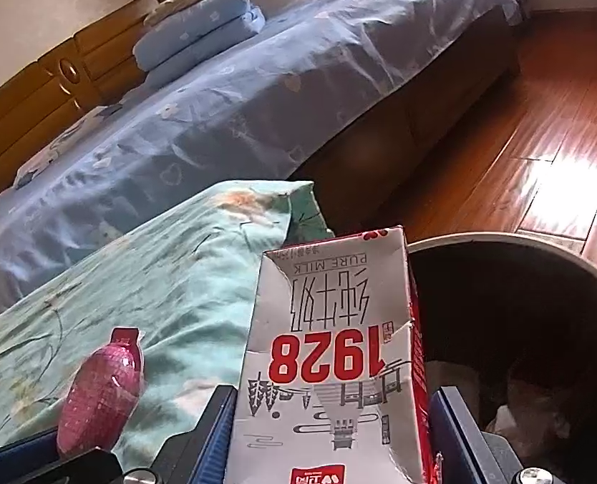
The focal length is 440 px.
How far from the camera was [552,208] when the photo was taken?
0.892m

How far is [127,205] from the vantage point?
67.2 cm

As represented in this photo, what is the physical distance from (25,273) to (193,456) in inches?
25.35

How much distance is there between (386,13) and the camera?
101.4 centimetres

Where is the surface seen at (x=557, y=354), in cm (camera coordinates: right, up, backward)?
(15.7, -6.6, -22.7)

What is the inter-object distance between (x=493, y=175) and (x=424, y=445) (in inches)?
44.81

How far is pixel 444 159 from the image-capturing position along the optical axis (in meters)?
1.240

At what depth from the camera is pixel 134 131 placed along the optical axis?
0.743 meters

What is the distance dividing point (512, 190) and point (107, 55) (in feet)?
8.243

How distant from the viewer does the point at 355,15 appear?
98.5 cm

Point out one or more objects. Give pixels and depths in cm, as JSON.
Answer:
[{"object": "floor", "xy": [568, 177], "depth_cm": 94.5}]

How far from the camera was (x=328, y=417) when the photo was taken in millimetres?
96

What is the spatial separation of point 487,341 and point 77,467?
24.8 cm

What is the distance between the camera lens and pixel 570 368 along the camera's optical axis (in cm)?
22.0

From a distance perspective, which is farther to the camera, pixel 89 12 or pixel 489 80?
pixel 89 12

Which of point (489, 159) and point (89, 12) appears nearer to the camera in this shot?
point (489, 159)

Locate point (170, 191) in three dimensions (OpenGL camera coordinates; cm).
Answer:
(-21.3, 8.5, -70.9)

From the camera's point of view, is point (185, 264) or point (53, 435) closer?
point (53, 435)
